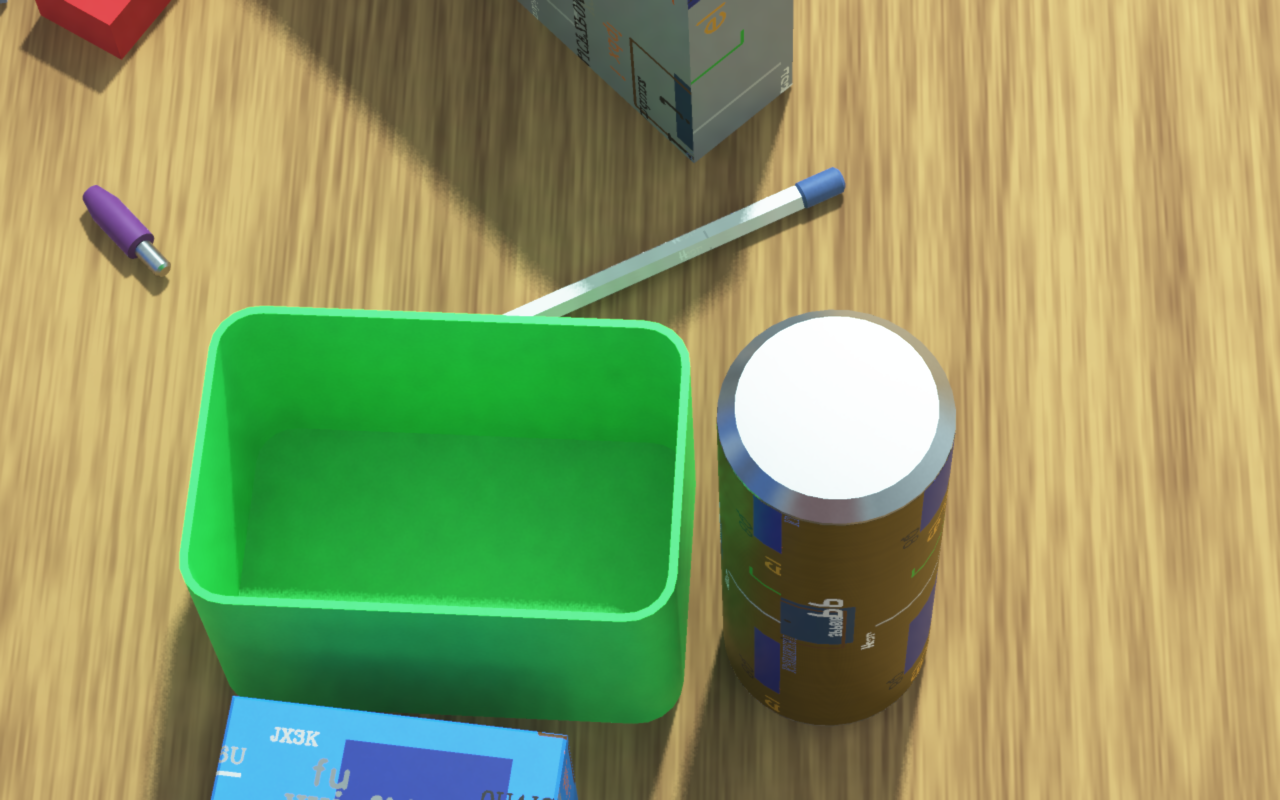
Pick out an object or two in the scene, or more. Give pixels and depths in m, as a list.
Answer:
- bin (445, 512): 0.807 m
- pencil (687, 246): 0.836 m

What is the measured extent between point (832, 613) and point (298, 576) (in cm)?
16.3

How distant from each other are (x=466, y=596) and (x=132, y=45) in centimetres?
20.3

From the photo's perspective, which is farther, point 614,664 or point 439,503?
point 439,503

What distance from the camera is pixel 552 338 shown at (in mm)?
764

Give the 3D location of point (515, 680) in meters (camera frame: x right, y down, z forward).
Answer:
(-0.031, 0.070, 0.760)

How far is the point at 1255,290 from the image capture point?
2.729 ft

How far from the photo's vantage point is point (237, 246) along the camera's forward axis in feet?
2.788

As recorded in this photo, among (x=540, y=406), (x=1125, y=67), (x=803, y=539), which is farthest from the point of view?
(x=1125, y=67)

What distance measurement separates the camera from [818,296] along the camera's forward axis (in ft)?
2.742

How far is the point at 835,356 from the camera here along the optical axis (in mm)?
677

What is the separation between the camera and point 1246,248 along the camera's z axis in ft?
2.748

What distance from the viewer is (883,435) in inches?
26.28

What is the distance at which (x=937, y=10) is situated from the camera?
876 millimetres

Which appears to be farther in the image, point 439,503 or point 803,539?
point 439,503

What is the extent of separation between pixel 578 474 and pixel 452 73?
135 mm

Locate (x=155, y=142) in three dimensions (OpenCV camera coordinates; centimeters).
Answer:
(-13.8, -7.3, 86.6)
